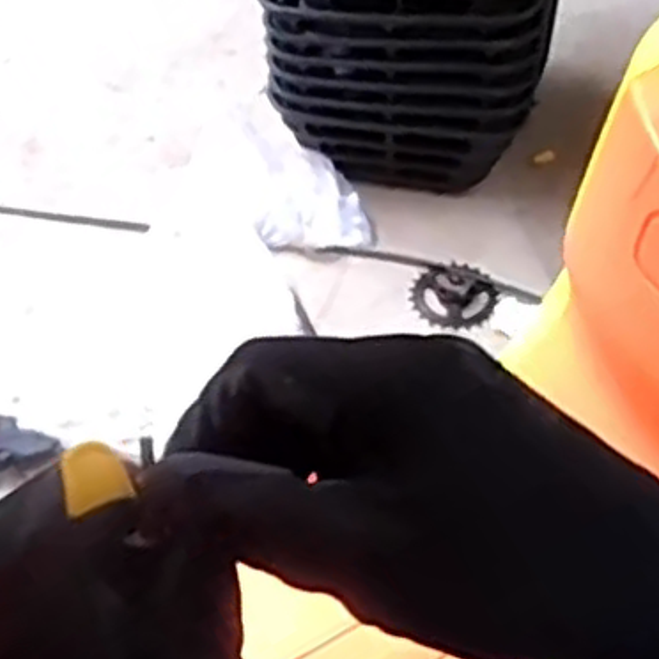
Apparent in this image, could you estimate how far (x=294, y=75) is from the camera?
3.559 ft

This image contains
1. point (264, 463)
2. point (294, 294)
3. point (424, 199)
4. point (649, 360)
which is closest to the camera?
point (264, 463)

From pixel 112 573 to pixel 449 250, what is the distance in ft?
2.974

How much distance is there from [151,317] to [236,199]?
0.156 meters

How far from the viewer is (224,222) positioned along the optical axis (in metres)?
1.107

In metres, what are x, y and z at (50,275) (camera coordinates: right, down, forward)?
(-0.289, -0.056, 1.100)

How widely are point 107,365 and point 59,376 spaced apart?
4.7 centimetres

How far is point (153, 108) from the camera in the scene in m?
1.289

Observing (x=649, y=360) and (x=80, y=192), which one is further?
(x=80, y=192)

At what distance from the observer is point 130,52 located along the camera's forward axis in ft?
4.521

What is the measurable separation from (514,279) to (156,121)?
0.464m

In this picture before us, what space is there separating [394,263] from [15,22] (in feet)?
2.145

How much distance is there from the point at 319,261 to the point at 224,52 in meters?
0.402

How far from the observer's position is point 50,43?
1386 mm

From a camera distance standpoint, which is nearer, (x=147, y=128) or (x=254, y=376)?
(x=254, y=376)

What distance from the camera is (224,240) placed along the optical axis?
1.098 metres

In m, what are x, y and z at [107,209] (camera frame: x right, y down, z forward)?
(-0.238, -0.128, 1.143)

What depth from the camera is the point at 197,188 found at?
3.725 ft

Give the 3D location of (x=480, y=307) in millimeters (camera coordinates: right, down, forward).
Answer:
(150, -22, 1093)

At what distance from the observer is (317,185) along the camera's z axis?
45.69 inches

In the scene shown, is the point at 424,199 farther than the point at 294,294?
Yes

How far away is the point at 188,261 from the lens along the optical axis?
1.094 meters

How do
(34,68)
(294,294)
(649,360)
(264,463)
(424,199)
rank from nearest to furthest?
(264,463) → (649,360) → (294,294) → (424,199) → (34,68)
